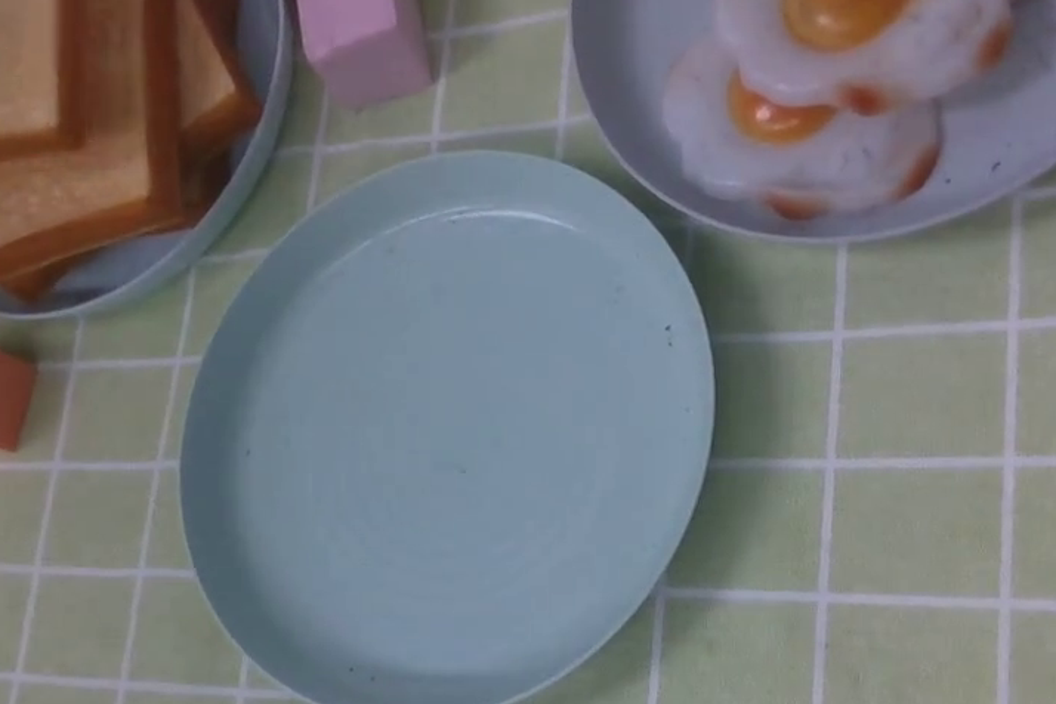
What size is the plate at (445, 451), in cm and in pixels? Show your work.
Actual span: about 18.5 cm
Edges: (309, 698), (586, 174)
Span in the image = sqrt((586 - 309)^2 + (698 - 174)^2) = 593 px
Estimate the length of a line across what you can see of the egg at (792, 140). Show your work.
Actual span: about 8.7 cm
Edges: (663, 102), (925, 179)
Span in the image = sqrt((925 - 663)^2 + (179 - 102)^2) = 273 px
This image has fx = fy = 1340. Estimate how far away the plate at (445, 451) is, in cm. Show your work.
Depth = focal length * actual span / span in the image = 1340 * 18.5 / 593 = 41.8 cm
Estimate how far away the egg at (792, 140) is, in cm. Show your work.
Depth = focal length * actual span / span in the image = 1340 * 8.7 / 273 = 42.7 cm
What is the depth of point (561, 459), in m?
0.416
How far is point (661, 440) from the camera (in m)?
0.403
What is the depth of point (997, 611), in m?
0.357
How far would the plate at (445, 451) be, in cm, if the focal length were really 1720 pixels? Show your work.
Depth = focal length * actual span / span in the image = 1720 * 18.5 / 593 = 53.7 cm
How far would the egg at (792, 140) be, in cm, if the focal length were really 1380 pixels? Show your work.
Depth = focal length * actual span / span in the image = 1380 * 8.7 / 273 = 44.0 cm
